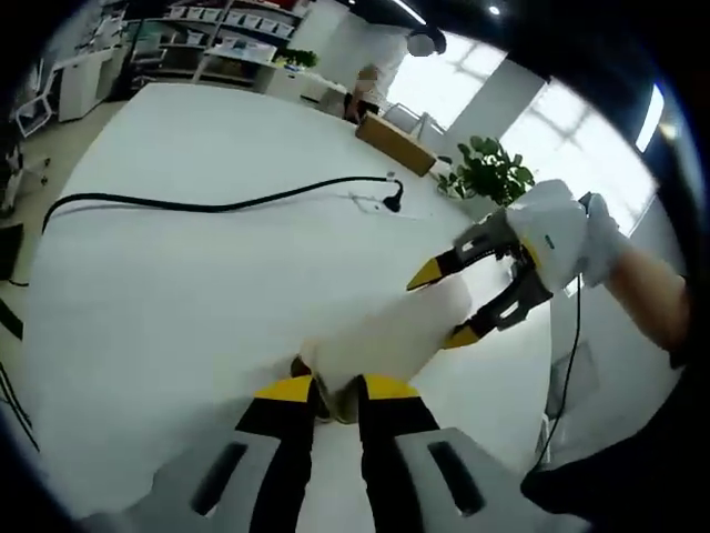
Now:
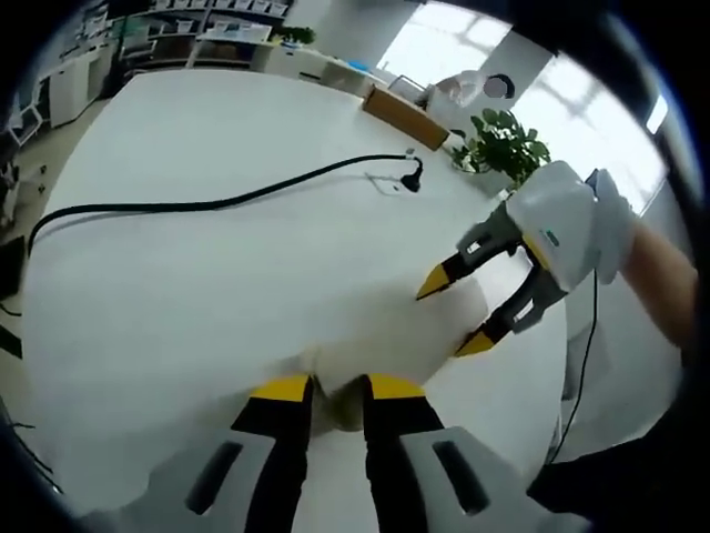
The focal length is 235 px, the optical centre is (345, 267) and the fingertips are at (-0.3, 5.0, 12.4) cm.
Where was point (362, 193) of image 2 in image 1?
[345, 210]
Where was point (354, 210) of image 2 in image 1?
[337, 224]
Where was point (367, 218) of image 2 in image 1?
[348, 231]
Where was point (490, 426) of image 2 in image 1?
[480, 426]
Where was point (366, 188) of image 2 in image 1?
[349, 206]
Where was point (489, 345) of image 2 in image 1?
[475, 340]
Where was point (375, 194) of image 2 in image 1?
[357, 212]
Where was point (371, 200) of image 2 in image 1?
[354, 217]
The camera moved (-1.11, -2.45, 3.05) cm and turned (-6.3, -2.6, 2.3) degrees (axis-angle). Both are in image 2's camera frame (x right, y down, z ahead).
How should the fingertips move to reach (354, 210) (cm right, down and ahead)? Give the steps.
Match in image 1: (337, 224)
Lens distortion: small
Without the rotation = (337, 224) rotated by (6.3, 2.6, -2.3) degrees = (345, 197)
Shift in y = 197 - 210 = -13 px
Pixels from centre = 197 - 267 = -70 px
Depth = (focal length * move down - pixels from centre * move ahead) / shift = (235 * (-2.45) - (-70) * 3.05) / (-13) = (-575.75 - (-213.5)) / (-13) = -362.25 / (-13) = 27.9 cm
Right of the camera: about 1.0 cm
Down from the camera: about -6.9 cm
From the fingertips = (right, down, depth) - fingertips = (1.0, -6.9, 27.9) - (-0.3, 5.0, 12.4) = (1.3, -11.9, 15.5) cm
Between the fingers? no
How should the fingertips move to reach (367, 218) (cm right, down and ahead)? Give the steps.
Match in image 1: (348, 231)
Lens distortion: small
Without the rotation = (348, 231) rotated by (6.3, 2.6, -2.3) degrees = (357, 204)
Shift in y = 204 - 218 = -14 px
Pixels from centre = 204 - 267 = -63 px
Depth = (focal length * move down - pixels from centre * move ahead) / shift = (235 * (-2.45) - (-63) * 3.05) / (-14) = (-575.75 - (-192.15)) / (-14) = -383.6 / (-14) = 27.4 cm
Right of the camera: about 2.6 cm
Down from the camera: about -5.9 cm
From the fingertips = (right, down, depth) - fingertips = (2.6, -5.9, 27.4) - (-0.3, 5.0, 12.4) = (2.9, -10.9, 15.0) cm
Between the fingers? no
